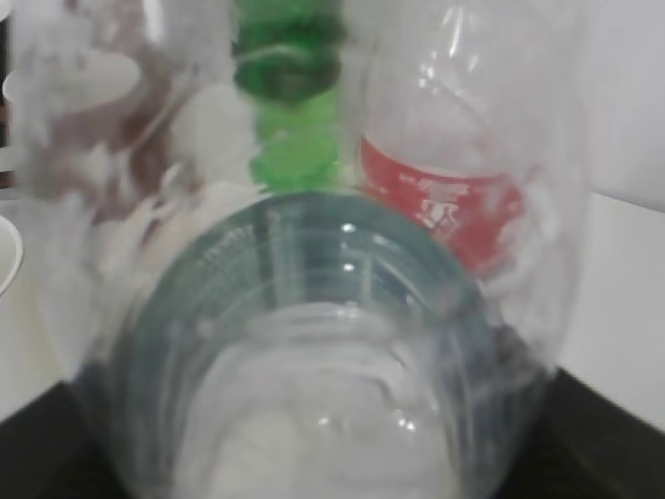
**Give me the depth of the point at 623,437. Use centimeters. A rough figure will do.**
7

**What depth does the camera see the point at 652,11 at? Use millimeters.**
324

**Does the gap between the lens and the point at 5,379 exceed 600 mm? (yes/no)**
no

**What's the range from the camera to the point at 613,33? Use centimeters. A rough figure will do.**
34

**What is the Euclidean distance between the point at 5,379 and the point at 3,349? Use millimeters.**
14

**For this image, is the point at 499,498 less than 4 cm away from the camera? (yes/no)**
no

